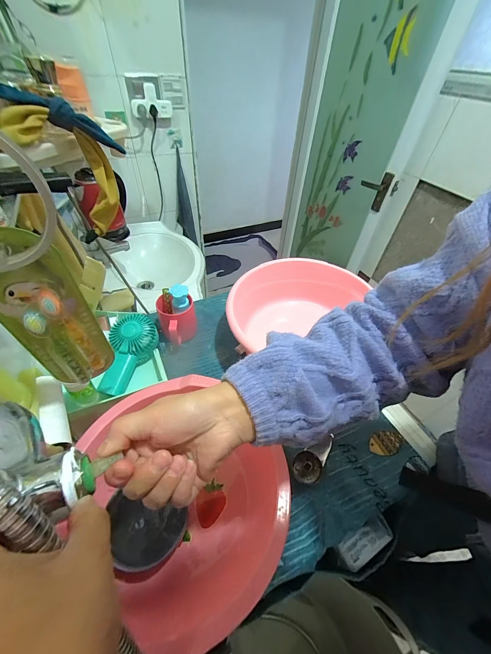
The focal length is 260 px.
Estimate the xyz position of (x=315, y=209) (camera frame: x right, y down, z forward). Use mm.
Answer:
(376, -635, 1376)

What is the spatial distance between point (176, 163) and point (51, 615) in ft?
4.38

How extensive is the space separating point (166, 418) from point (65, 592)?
101mm

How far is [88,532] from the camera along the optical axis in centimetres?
14.5

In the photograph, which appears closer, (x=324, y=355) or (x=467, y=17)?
(x=324, y=355)

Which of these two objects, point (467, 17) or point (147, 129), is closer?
point (467, 17)

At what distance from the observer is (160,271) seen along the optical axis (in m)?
1.02

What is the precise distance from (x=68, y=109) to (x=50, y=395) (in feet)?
1.09

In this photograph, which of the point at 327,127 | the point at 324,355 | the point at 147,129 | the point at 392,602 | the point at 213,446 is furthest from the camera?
the point at 327,127

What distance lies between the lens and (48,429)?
30.1 cm

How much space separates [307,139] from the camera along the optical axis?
122.1 centimetres

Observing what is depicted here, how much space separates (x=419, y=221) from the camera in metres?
1.05

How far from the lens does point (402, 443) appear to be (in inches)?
18.79

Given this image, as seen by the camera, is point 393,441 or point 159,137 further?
point 159,137

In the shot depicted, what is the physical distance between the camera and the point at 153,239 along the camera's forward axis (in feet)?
3.36

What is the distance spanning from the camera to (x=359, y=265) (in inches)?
51.40

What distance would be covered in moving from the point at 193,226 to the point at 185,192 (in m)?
0.16

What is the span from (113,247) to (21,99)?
61.6 centimetres

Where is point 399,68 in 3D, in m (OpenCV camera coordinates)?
(0.515, -0.867, 0.856)

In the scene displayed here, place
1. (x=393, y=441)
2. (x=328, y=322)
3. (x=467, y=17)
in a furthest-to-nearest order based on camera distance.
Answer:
(x=467, y=17) → (x=393, y=441) → (x=328, y=322)

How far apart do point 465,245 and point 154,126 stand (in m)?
1.18

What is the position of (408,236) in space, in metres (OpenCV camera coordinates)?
(0.708, -0.391, 1.109)

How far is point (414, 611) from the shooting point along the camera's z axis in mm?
507
